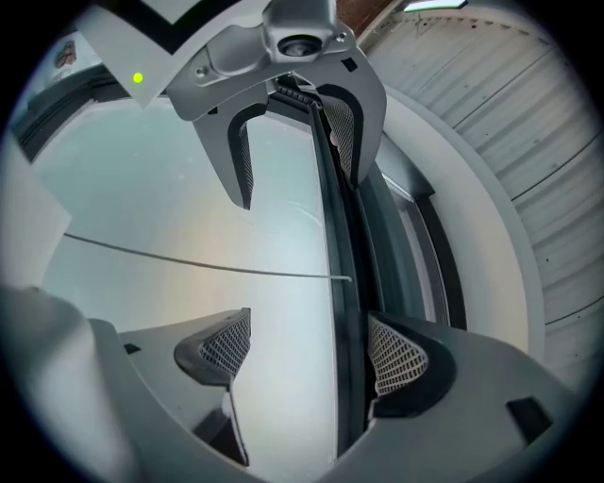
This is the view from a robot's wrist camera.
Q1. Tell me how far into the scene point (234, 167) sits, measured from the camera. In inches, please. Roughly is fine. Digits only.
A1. 3

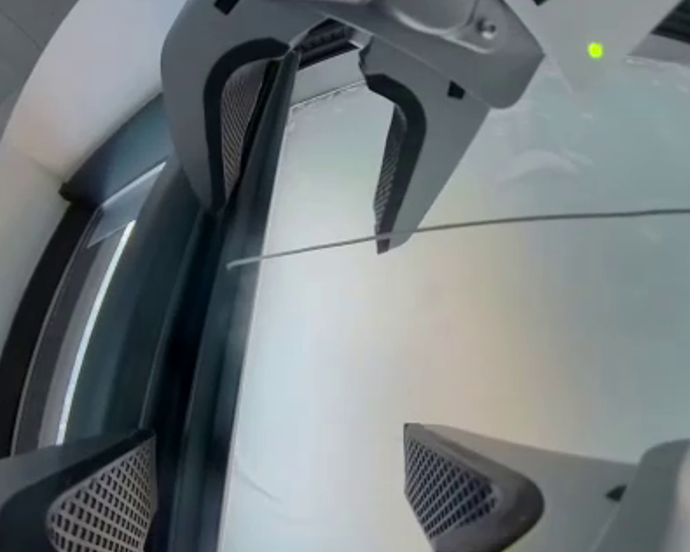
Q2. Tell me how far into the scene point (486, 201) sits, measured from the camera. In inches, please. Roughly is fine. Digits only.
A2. 8

